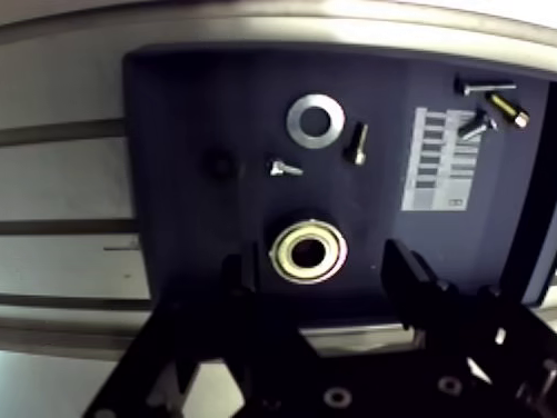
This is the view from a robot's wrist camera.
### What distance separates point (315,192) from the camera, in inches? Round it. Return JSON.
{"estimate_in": 7}

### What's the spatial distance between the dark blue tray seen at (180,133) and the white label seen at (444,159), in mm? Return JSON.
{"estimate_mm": 119}

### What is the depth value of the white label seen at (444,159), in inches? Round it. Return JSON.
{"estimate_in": 7}

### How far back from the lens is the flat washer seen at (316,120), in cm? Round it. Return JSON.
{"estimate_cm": 17}

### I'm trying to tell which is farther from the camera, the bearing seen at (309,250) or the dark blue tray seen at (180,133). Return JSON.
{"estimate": "bearing"}

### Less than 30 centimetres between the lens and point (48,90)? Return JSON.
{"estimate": true}

